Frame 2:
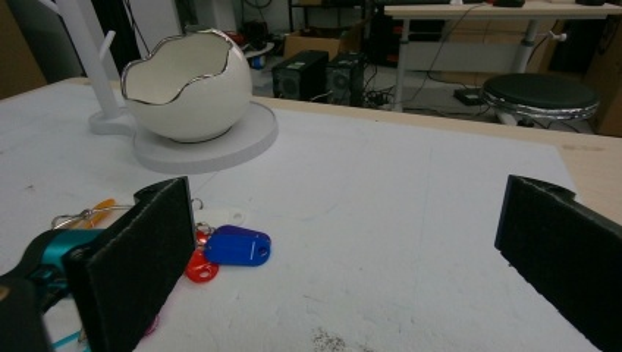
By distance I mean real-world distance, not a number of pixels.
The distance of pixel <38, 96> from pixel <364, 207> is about fifty-nine centimetres.
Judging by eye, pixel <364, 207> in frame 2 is twenty-seven centimetres from the camera.
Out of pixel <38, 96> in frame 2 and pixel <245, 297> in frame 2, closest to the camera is pixel <245, 297> in frame 2.
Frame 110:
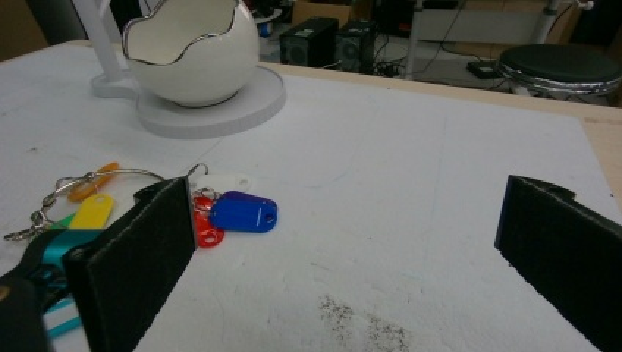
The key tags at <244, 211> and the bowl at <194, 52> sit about fifteen centimetres from each other.
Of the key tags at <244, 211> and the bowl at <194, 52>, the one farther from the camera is the bowl.
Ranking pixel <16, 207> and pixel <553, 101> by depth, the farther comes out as pixel <553, 101>.
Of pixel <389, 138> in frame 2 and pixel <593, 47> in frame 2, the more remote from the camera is pixel <593, 47> in frame 2.
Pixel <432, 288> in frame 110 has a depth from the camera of eighteen centimetres.
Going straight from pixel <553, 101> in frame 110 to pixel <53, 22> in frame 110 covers one hundred seventy-nine centimetres.
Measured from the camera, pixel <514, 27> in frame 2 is one hundred ninety-five centimetres away.
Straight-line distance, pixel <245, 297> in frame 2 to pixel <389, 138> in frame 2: twenty-four centimetres.
